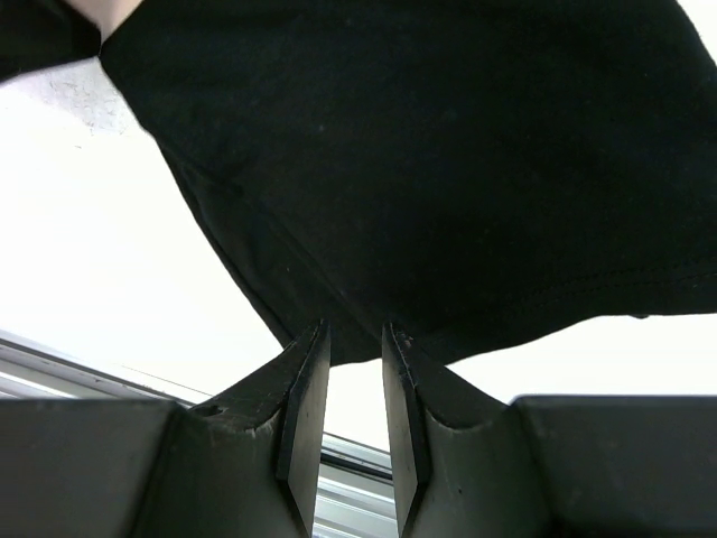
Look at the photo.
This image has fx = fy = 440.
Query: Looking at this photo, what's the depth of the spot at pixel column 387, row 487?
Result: 0.261m
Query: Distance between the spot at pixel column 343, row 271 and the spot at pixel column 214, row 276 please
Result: 0.066m
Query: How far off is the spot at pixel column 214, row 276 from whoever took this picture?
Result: 0.208m
